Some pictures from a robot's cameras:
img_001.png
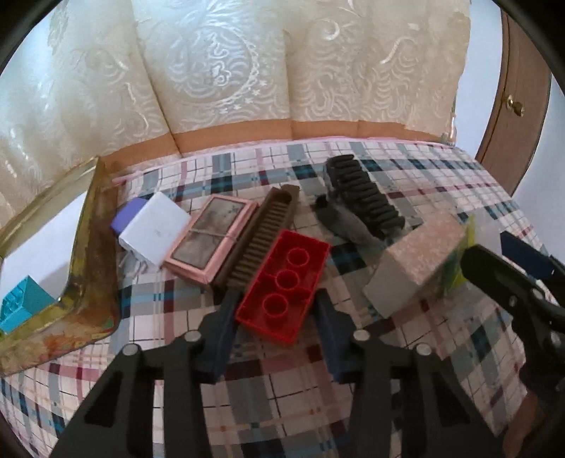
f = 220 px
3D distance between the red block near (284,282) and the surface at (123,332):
115 mm.
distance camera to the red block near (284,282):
119 mm.
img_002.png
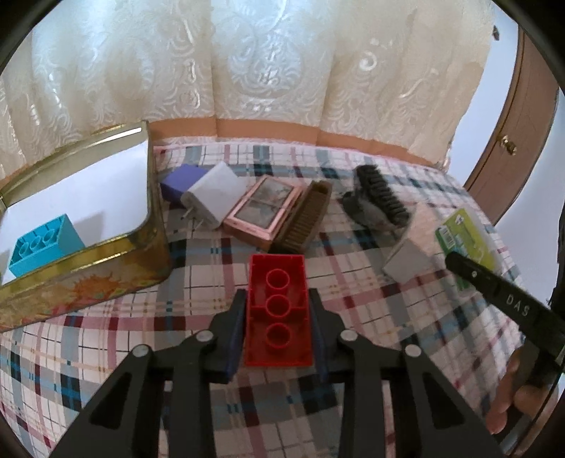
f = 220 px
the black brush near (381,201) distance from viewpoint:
176 mm.
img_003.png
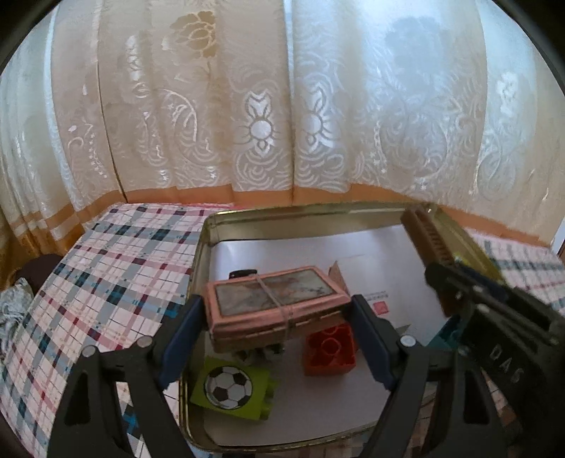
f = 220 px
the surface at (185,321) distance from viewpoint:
84 mm.
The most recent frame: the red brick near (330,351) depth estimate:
126 mm.
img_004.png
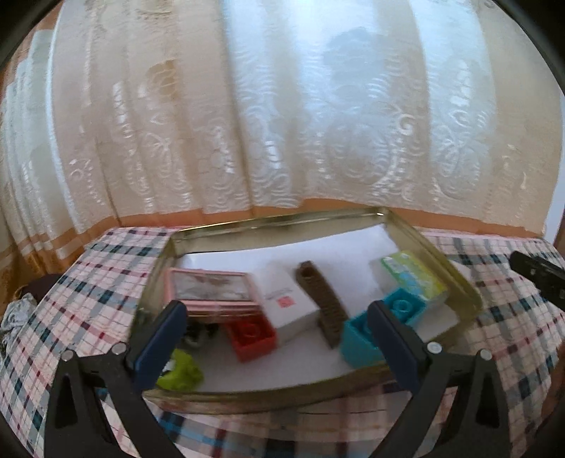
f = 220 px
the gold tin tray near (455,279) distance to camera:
153 mm.
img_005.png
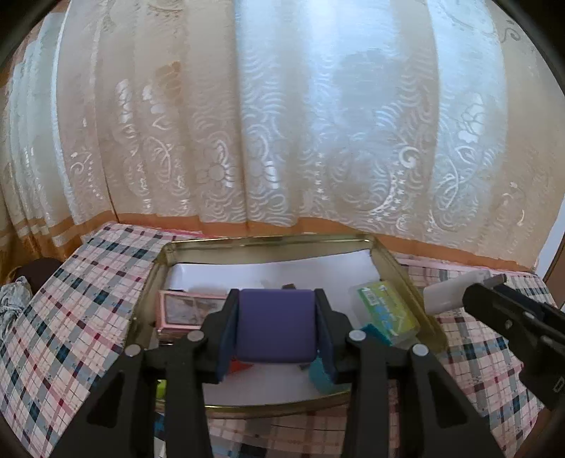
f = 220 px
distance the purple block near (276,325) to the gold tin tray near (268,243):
189 mm.
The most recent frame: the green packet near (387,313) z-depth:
194 mm.
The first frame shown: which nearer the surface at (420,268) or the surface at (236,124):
The surface at (420,268).
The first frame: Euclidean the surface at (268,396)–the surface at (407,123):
384 mm.
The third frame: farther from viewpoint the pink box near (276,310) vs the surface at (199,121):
The surface at (199,121).
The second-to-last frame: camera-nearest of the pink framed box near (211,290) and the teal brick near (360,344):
The teal brick.
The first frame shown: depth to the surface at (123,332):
110 mm.
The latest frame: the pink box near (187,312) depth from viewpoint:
153 mm.
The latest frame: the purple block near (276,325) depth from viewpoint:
98 mm.
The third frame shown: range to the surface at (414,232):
144 mm.
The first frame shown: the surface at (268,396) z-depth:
92 mm.
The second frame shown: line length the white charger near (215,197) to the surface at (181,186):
38 mm.
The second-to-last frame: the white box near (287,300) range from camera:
175 mm.
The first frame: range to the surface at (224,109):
212 mm.
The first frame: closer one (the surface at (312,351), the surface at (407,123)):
The surface at (312,351).
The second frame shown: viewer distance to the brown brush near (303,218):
179 mm.
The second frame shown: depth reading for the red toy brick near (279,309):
108 mm.
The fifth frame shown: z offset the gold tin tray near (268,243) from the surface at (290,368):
110 mm.
